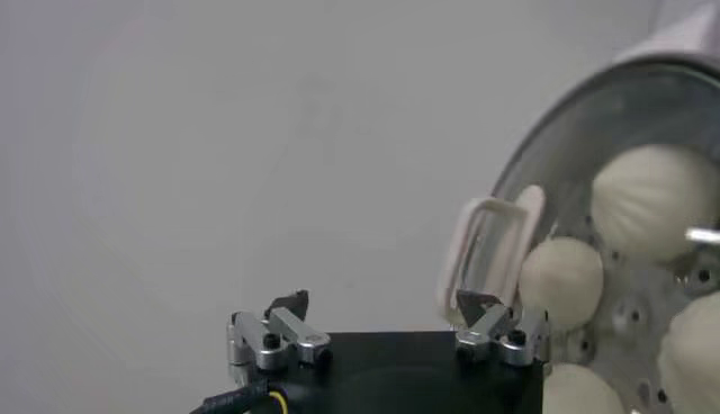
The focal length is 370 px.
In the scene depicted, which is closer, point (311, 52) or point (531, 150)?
point (531, 150)

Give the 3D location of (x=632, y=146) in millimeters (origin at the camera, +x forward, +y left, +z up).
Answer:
(272, -202, 49)

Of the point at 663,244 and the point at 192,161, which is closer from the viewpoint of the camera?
the point at 663,244

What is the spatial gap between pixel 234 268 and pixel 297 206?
0.12 metres

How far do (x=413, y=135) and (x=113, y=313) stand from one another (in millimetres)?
492

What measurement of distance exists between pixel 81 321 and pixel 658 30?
0.92 meters

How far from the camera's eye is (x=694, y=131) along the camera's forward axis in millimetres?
232

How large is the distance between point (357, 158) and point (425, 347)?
1.299 feet

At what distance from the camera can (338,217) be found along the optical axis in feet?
1.75

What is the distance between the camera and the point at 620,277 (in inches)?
10.57

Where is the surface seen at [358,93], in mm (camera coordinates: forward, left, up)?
(528, 3, 169)

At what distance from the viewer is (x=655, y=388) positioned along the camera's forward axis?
0.21m

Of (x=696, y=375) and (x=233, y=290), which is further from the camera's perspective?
(x=233, y=290)

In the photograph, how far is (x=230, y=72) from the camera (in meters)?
0.52

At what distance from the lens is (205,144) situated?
518 mm

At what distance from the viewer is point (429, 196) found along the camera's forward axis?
0.54 meters

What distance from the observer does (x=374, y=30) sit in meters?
0.53
